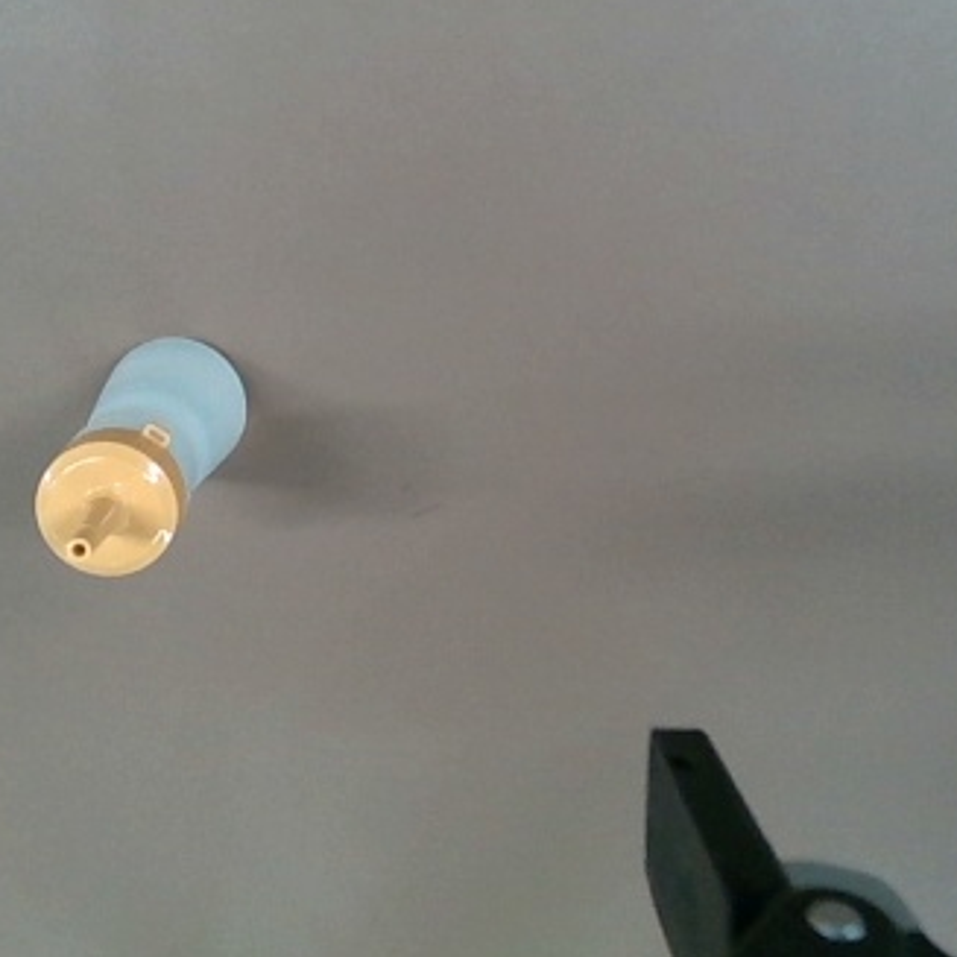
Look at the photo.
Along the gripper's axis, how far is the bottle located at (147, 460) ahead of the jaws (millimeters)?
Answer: 254 millimeters
